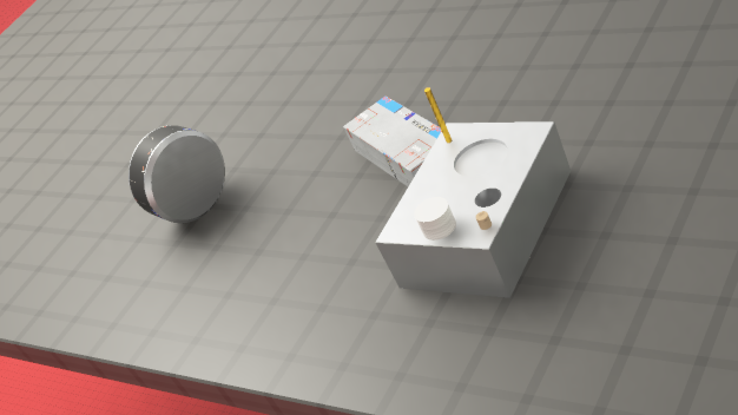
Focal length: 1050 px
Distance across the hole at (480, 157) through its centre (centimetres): 4 cm
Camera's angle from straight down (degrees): 54°
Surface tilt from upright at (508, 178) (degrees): 90°
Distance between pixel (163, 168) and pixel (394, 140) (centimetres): 21 cm
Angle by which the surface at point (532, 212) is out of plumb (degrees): 0°
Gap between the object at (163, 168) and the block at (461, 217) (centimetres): 23 cm
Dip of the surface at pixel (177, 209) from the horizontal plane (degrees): 90°
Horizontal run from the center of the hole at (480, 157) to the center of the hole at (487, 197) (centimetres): 5 cm
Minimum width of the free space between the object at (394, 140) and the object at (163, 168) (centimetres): 12 cm
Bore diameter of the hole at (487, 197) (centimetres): 2 cm
